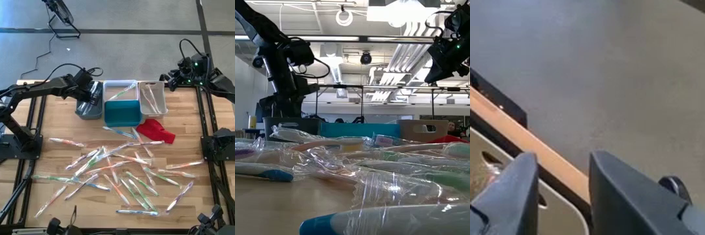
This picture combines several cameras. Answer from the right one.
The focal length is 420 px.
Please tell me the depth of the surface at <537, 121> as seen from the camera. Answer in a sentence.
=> It's 1.40 m away.
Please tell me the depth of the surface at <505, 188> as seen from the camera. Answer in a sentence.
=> It's 0.08 m away.
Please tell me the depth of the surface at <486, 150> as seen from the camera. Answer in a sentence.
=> It's 0.28 m away.
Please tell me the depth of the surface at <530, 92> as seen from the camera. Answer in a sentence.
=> It's 1.46 m away.
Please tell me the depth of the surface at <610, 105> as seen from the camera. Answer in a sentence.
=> It's 1.46 m away.
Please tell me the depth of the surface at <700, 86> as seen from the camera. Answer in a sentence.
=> It's 1.54 m away.
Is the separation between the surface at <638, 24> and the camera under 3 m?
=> yep
